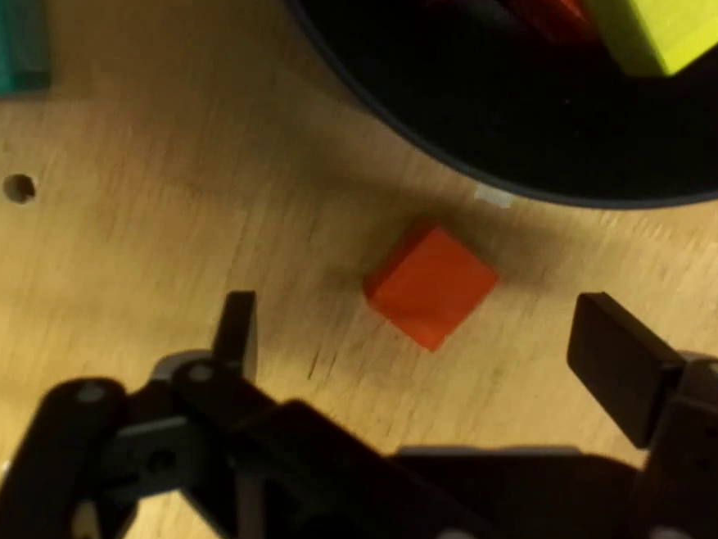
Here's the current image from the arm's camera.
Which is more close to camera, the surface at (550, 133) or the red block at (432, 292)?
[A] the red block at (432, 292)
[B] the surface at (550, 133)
[B]
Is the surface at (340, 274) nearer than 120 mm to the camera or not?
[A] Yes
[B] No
[B]
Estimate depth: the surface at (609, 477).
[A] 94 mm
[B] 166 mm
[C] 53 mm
[A]
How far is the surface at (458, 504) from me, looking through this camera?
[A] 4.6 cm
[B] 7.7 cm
[B]
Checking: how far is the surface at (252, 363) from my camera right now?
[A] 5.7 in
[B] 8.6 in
[A]
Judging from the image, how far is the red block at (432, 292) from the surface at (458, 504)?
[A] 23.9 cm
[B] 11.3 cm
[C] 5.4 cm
[B]
